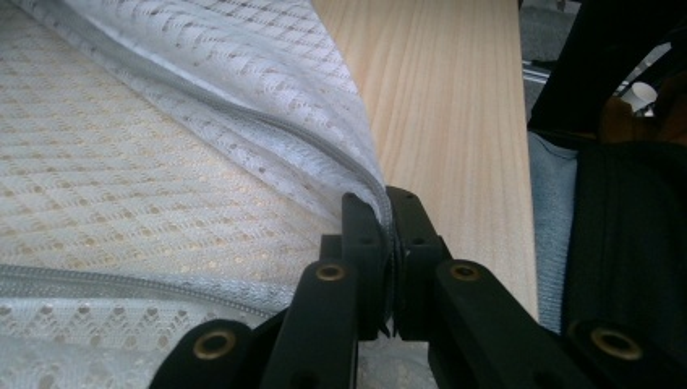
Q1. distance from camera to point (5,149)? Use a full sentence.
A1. The distance between the lens and point (5,149) is 12 centimeters.

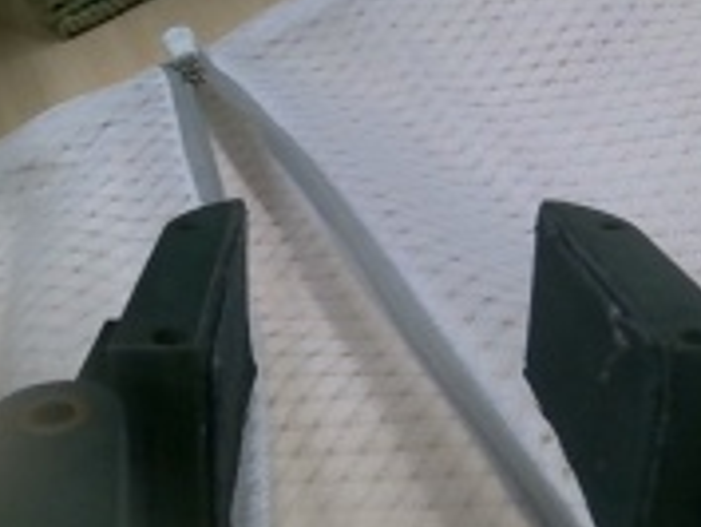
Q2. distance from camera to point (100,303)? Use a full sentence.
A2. The distance between the lens and point (100,303) is 22 centimeters.

